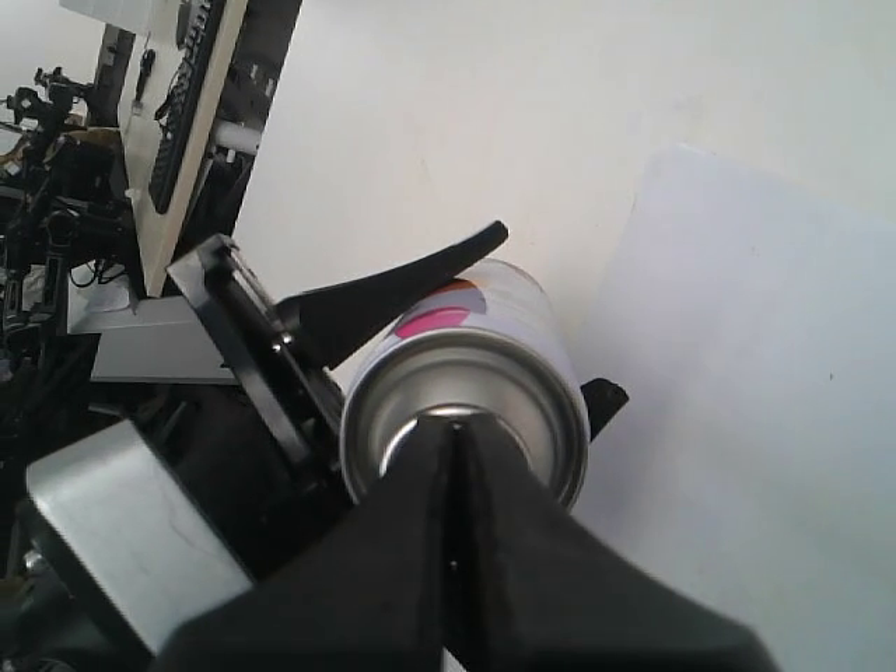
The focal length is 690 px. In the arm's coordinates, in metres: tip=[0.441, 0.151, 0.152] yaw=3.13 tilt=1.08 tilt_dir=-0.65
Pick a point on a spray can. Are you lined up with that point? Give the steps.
Spray can: at (483, 357)
Going straight down, the gripper lands at: (582, 497)
Gap right in the picture ~ -0.007 m
Gap up in the picture ~ 0.027 m
Picture right, in the arm's axes = (cos(yaw), sin(yaw)) = (cos(3.13), sin(3.13)) = (-1.000, 0.012)
Picture up, in the arm's axes = (-sin(yaw), cos(yaw)) = (-0.012, -1.000)
Move = gap right * picture right + gap up * picture up = -0.007 * (-1.000, 0.012) + 0.027 * (-0.012, -1.000) = (0.007, -0.027) m
Target = tip + move = (0.441, 0.151) + (0.007, -0.027) = (0.448, 0.124) m
Length of the move = sqrt(0.007**2 + (-0.027)**2) = 0.028 m
Lined up (within 0.02 m)? 0.028 >= 0.02, so no
